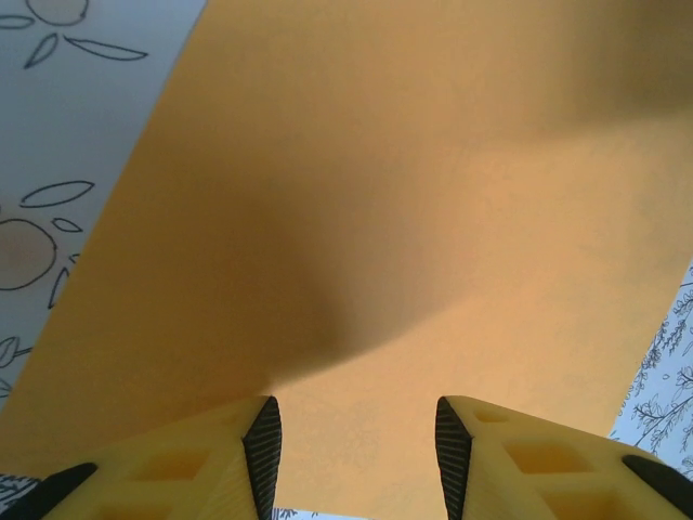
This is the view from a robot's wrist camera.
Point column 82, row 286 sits 3.0 in from the camera.
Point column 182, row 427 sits 3.0 in from the camera.
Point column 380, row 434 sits 4.6 in from the camera.
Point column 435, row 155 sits 4.1 in from the camera.
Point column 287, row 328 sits 3.8 in from the camera.
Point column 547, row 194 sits 5.0 in from the camera.
